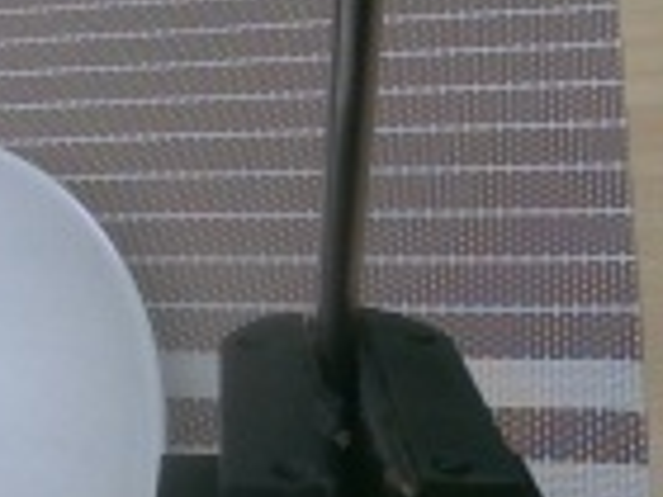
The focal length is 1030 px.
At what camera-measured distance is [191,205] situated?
9.90 inches

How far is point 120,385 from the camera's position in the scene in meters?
0.208

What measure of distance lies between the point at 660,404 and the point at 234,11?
156mm

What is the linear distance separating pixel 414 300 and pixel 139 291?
0.197ft

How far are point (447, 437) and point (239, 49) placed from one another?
213 mm

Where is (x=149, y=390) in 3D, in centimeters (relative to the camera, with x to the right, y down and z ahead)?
(-3.7, 2.8, 20.1)

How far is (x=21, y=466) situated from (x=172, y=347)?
1.67 inches

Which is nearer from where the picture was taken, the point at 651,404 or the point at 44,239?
the point at 651,404

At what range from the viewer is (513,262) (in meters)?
0.230

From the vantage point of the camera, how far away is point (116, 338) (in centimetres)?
21.3

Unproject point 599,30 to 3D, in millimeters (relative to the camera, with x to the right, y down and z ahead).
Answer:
(65, -53, 267)

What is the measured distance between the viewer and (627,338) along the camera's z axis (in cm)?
21.6

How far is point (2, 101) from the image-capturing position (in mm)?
282

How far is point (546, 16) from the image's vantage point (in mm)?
272

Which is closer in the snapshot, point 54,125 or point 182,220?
point 182,220

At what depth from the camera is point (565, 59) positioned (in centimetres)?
26.3
